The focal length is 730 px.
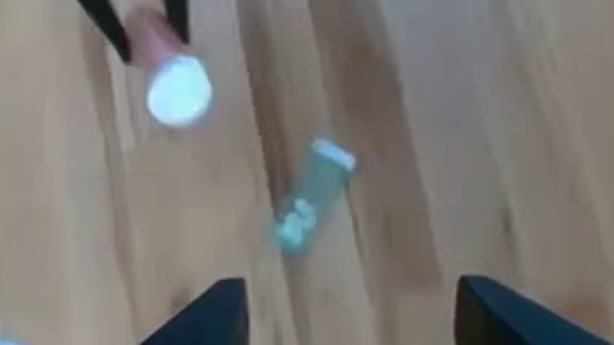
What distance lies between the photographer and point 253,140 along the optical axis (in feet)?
1.454

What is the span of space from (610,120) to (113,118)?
0.296m

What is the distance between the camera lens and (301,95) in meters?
0.444

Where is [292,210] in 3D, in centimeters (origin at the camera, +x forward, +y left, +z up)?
(42.4, 0.8, -2.2)

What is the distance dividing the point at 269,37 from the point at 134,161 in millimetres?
114

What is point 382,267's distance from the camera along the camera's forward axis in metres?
0.419

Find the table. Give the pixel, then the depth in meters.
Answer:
(506, 68), 0.429 meters

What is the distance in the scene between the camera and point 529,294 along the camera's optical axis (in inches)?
15.92

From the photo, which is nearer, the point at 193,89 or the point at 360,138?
the point at 193,89

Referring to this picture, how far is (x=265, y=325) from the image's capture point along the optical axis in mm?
422

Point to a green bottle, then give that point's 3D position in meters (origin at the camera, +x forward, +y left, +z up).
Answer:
(314, 197), at (0.425, -0.005, -0.014)

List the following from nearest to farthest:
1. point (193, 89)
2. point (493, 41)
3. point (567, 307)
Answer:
1. point (193, 89)
2. point (567, 307)
3. point (493, 41)

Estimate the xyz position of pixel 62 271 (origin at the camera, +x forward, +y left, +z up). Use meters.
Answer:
(0.446, 0.150, -0.061)

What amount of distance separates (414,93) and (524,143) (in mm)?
69

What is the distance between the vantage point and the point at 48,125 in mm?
465

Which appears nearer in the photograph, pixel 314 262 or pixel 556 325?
pixel 556 325

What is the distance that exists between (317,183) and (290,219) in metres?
0.026

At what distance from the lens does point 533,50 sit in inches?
16.86

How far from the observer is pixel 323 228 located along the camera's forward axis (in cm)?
42.7
